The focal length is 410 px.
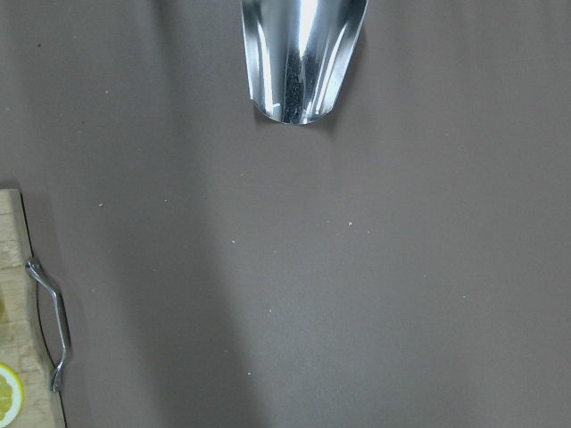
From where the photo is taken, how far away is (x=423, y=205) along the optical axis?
358 mm

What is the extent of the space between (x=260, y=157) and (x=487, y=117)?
0.647 feet

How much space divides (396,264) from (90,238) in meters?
0.265

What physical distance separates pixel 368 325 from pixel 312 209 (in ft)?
0.374

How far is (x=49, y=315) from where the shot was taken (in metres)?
0.357

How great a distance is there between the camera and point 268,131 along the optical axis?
0.351m

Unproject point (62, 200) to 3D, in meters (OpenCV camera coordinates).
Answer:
(-0.191, -0.011, 0.351)

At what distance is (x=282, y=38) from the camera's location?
1.047ft

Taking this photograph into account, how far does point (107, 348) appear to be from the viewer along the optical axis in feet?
1.183

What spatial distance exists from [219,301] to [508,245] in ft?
0.846

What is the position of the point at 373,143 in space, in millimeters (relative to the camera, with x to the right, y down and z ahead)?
(74, -60, 353)

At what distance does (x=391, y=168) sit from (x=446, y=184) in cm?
5.0

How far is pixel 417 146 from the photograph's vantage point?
354 mm

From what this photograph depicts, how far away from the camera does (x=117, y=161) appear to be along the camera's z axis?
1.149 feet

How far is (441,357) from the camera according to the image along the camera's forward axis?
0.367 meters

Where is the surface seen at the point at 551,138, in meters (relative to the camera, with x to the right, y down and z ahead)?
(0.229, -0.064, 0.356)

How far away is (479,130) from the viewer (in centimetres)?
35.4

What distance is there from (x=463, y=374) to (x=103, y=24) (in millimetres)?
435
